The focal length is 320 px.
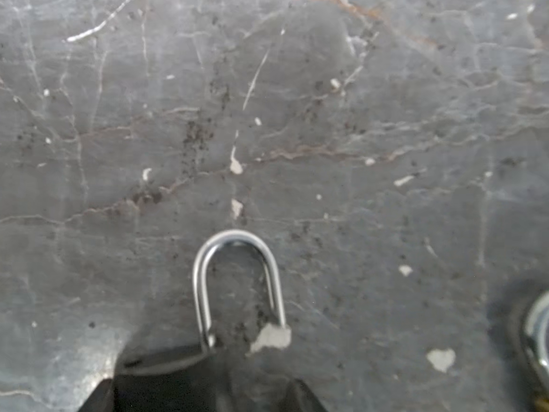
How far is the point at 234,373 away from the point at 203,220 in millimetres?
45

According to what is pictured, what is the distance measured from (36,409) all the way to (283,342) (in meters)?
0.078

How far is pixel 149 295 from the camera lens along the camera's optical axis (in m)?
0.092

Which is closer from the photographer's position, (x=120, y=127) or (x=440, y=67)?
(x=120, y=127)

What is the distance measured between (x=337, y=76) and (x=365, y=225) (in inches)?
1.78

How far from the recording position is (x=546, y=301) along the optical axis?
0.112m

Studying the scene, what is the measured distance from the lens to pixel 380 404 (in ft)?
0.344

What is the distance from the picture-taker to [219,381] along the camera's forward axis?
0.085 meters

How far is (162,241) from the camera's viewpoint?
94mm

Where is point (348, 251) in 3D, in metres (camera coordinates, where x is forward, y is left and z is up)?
(0.106, -0.022, -0.014)

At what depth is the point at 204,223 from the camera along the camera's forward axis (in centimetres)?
9.7

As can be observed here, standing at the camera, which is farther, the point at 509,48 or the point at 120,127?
the point at 509,48

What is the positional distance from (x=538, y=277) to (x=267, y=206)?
0.281ft

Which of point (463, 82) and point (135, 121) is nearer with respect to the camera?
point (135, 121)

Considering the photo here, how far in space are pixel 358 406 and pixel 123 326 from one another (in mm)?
75

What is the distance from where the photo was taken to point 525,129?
120 mm

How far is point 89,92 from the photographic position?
0.303 ft

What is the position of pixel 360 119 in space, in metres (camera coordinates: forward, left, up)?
(0.110, -0.026, 0.025)

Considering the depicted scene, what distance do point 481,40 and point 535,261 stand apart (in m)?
0.067

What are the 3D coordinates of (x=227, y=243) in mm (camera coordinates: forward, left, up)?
(98, 15, -11)

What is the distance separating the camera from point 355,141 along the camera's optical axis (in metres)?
0.109
